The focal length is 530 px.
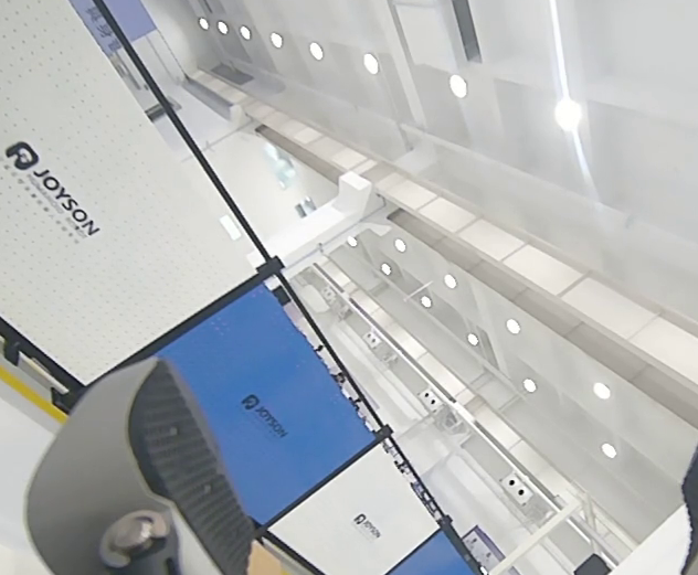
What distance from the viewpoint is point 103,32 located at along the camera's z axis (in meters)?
2.186

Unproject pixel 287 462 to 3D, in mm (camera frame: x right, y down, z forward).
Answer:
(-389, 1084, 3271)

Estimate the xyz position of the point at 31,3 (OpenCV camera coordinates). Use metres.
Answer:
(-1.032, -0.919, 2.024)

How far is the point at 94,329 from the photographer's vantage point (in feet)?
8.231

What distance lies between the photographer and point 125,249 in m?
2.439

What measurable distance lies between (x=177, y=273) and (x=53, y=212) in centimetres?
51.0

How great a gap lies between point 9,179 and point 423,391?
257.42 inches

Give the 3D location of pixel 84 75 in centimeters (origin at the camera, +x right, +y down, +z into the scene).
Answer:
(-93.0, -74.2, 216.4)

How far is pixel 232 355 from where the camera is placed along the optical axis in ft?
9.303

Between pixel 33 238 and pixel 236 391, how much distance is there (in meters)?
1.146

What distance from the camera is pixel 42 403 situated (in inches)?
94.27

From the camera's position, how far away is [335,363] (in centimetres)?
317.6

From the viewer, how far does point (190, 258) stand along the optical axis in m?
2.568

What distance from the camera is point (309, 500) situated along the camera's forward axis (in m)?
3.485

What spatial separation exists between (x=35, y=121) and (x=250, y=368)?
138.3 centimetres

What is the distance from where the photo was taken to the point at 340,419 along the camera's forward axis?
10.897ft

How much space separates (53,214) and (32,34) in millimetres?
613
